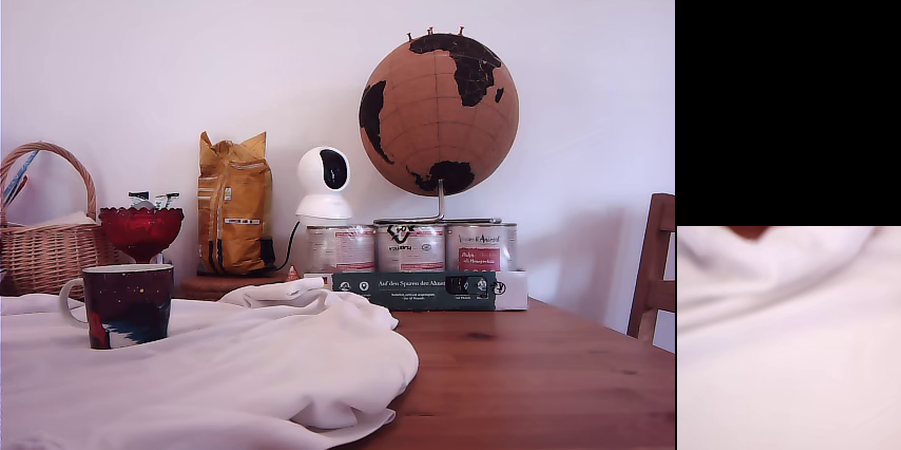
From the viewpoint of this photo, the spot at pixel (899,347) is 24.2 centimeters away.
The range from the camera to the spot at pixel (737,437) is 21.2 centimeters.
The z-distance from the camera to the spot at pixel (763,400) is 22.7 centimeters.
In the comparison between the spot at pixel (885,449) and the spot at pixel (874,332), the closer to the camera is the spot at pixel (885,449).
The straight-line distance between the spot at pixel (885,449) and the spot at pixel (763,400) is 6.4 centimeters.
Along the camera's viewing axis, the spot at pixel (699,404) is 23.0 centimeters out.
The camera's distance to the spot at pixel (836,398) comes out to 22.1 centimeters.
